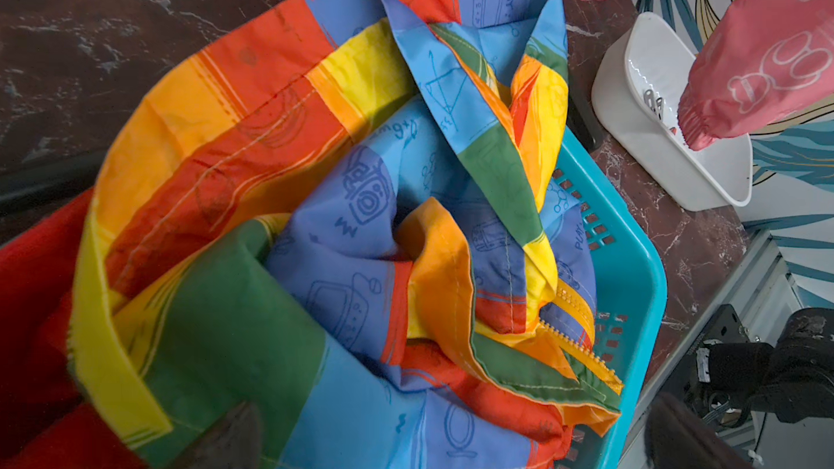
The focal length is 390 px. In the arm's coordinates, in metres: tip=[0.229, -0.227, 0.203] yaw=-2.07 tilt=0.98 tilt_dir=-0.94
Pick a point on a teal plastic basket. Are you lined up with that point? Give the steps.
Teal plastic basket: at (631, 287)
Where the gripper would land if lowered vertically: (294, 379)
Offset right in the picture ≈ 0.216 m
Offset up in the picture ≈ 0.056 m
Picture right, in the arm's axes = (cos(yaw), sin(yaw)) = (cos(-2.07), sin(-2.07)) = (-0.479, -0.878)
Picture up, in the arm's axes = (-sin(yaw), cos(yaw)) = (0.878, -0.479)
Move = offset right × picture right + offset up × picture up = 0.216 × (-0.479, -0.878) + 0.056 × (0.878, -0.479) = (-0.054, -0.216) m
Goal = tip + move = (0.229, -0.227) + (-0.054, -0.216) = (0.175, -0.443) m
Distance to move = √((-0.054)² + (-0.216)²) = 0.223 m
Lined up (within 0.02 m)? 0.223 ≥ 0.02, so no
